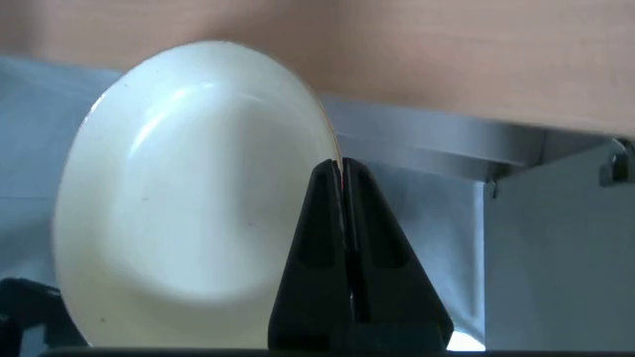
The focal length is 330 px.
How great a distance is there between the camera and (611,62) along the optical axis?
161 mm

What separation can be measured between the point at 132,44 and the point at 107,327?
0.657 ft

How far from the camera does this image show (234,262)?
188mm

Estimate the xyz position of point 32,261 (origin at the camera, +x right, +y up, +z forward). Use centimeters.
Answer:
(-55.4, -16.1, 62.5)

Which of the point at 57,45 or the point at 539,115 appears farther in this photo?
the point at 57,45

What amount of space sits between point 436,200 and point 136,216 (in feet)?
2.58

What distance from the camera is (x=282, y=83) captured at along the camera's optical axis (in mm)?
172

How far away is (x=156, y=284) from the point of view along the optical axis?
190 mm

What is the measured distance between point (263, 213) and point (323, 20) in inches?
4.98

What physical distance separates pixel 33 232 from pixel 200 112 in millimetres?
651

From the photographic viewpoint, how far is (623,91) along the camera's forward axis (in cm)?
15.9

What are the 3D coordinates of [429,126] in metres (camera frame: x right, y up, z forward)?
(0.173, 0.080, 0.502)

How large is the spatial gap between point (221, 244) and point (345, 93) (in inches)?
4.60

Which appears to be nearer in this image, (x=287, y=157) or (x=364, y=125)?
(x=287, y=157)

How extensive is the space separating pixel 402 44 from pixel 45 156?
2.293 ft

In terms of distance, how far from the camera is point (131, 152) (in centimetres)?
20.8

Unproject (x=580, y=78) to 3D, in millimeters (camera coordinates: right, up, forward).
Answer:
(134, 51, 164)

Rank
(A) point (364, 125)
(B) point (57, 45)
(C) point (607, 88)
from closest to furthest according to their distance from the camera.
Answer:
(C) point (607, 88)
(B) point (57, 45)
(A) point (364, 125)

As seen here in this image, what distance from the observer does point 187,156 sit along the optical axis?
204 millimetres

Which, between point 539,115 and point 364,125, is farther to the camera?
point 364,125

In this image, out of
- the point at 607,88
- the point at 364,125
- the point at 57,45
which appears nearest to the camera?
the point at 607,88

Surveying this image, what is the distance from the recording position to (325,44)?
20.3 centimetres

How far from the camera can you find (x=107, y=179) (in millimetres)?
203
